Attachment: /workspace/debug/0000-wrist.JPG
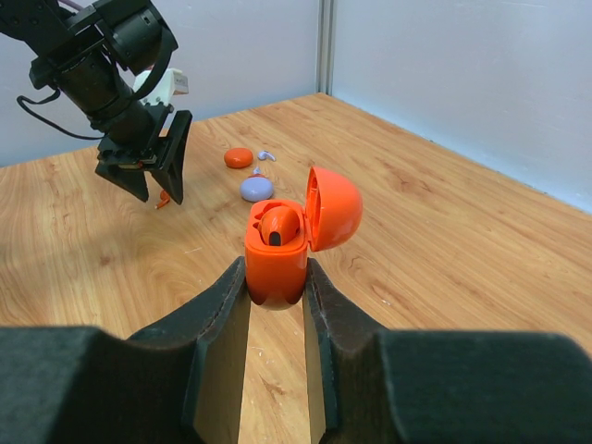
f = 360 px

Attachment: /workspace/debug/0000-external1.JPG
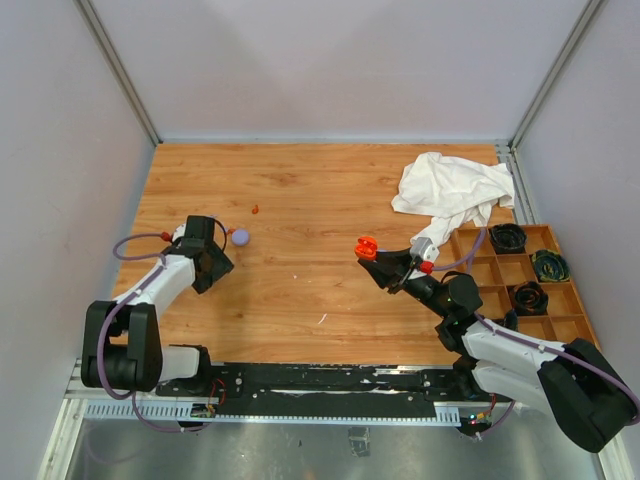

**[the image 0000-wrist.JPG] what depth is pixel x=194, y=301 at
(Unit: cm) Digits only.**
9.8

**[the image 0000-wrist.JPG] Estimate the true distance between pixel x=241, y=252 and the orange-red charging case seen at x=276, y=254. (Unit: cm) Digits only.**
34.4

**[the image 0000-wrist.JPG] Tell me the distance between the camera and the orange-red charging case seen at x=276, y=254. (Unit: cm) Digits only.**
10.7

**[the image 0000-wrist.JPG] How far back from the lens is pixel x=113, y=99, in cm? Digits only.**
37.1

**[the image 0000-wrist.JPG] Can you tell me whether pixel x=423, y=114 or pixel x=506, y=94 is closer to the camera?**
pixel x=506, y=94

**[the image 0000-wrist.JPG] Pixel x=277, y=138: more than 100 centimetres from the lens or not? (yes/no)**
No

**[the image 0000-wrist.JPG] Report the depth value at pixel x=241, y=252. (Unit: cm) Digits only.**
44.5

